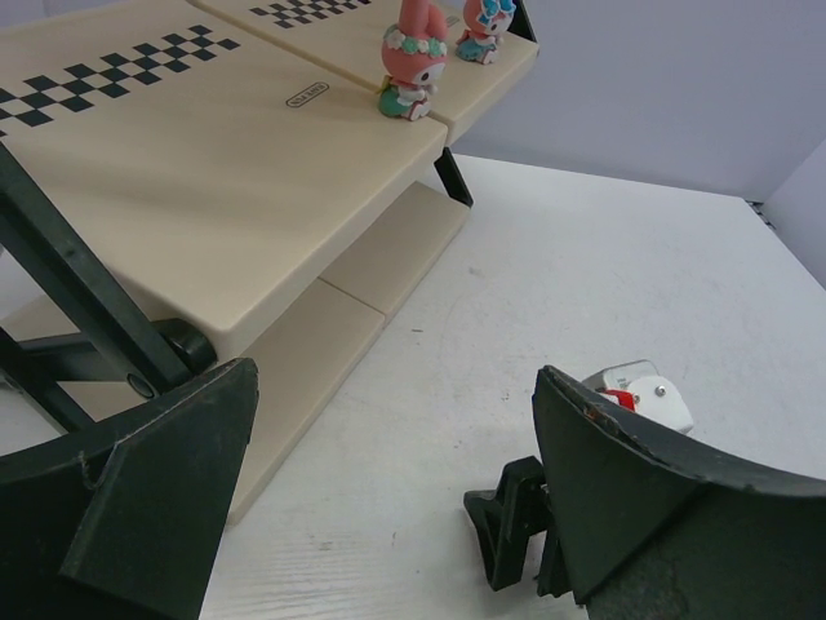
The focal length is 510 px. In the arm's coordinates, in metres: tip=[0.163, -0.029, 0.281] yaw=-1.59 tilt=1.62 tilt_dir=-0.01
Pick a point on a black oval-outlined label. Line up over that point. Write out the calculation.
Black oval-outlined label: at (319, 87)
Where the gripper would land: (302, 598)
Offset right in the picture ≈ -0.051 m (as if seen from straight overhead; perspective puts the point's pixel right of the landing spot)
Offset up in the picture ≈ 0.257 m
Picture right, in the arm's axes = (cos(yaw), sin(yaw)) = (cos(-1.59), sin(-1.59)) = (-0.019, -1.000)
Picture up, in the arm's axes = (-sin(yaw), cos(yaw)) = (1.000, -0.019)
Move = offset right × picture right + offset up × picture up = -0.051 × (-0.019, -1.000) + 0.257 × (1.000, -0.019) = (0.258, 0.046) m
Goal = tip + move = (0.163, -0.029) + (0.258, 0.046) = (0.421, 0.017) m
Length of the move = √(0.258² + 0.046²) = 0.262 m
Lined up before moving (within 0.02 m)? 0.262 ≥ 0.02, so no
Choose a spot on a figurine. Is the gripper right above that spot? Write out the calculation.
Figurine: at (414, 48)
Where the gripper would land: (302, 598)
Offset right in the picture ≈ 0.003 m
Offset up in the picture ≈ 0.228 m
Picture right, in the arm's axes = (cos(yaw), sin(yaw)) = (cos(-1.59), sin(-1.59)) = (-0.019, -1.000)
Picture up, in the arm's axes = (-sin(yaw), cos(yaw)) = (1.000, -0.019)
Move = offset right × picture right + offset up × picture up = 0.003 × (-0.019, -1.000) + 0.228 × (1.000, -0.019) = (0.228, -0.007) m
Goal = tip + move = (0.163, -0.029) + (0.228, -0.007) = (0.391, -0.036) m
Length of the move = √(0.228² + (-0.007)²) = 0.228 m
Lined up (within 0.02 m)? 0.228 ≥ 0.02, so no
